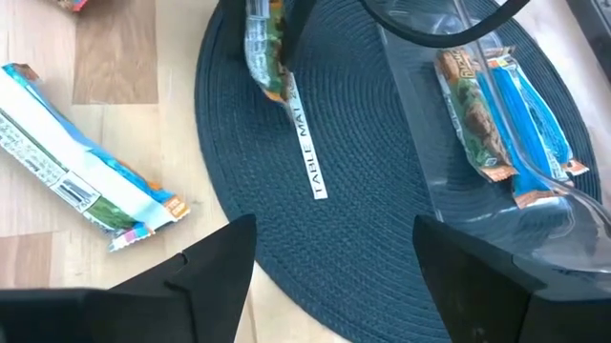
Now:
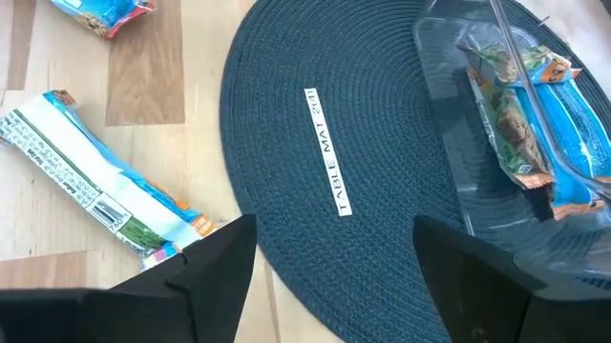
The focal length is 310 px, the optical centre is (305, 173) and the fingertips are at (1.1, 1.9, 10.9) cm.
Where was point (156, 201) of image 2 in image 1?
[126, 181]
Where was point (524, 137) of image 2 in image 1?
[490, 131]
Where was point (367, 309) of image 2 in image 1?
[340, 289]
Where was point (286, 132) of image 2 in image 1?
[262, 116]
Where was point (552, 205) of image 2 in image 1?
[514, 194]
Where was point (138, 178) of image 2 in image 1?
[108, 157]
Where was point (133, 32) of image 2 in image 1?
[102, 7]
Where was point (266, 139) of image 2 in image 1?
[241, 123]
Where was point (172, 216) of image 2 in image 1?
[143, 197]
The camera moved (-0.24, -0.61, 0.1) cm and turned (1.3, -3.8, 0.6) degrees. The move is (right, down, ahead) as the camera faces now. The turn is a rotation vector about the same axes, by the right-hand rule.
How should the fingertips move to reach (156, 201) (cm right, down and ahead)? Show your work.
Match in image 1: (126, 181)
Lens distortion: small
Without the rotation = (126, 181) rotated by (-1.3, 3.8, -0.6) degrees = (152, 189)
Parallax in y = 189 - 201 = -12 px
Pixels from centre = 189 - 173 = 16 px
Depth = (focal length * move down - pixels from centre * move ahead) / parallax = (310 * (-0.61) - 16 * 0.1) / (-12) = (-189.1 - 1.6) / (-12) = -190.7 / (-12) = 15.9 cm
Right of the camera = (x - centre x) * depth / focal length = (156 - 305) * 15.9 / 310 = -7.6 cm
Down from the camera = (y - centre y) * depth / focal length = (201 - 173) * 15.9 / 310 = 1.4 cm
From the fingertips = (right, down, depth) - fingertips = (-7.6, 1.4, 15.9) - (1.1, 1.9, 10.9) = (-8.7, -0.5, 5.0) cm
Would closing now pinch that exact spot? no
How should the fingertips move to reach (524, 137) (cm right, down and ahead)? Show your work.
Match in image 1: (490, 131)
Lens distortion: small
Without the rotation = (490, 131) rotated by (-1.3, 3.8, -0.6) degrees = (518, 134)
Parallax in x = 518 - 524 = -6 px, too small to triangulate
Depth ≈ 21.9 cm
Right of the camera ≈ 15.7 cm
Down from the camera ≈ -2.6 cm
From the fingertips = (right, down, depth) - fingertips = (15.7, -2.6, 21.9) - (1.1, 1.9, 10.9) = (14.6, -4.5, 11.0) cm
Would closing now pinch that exact spot? no
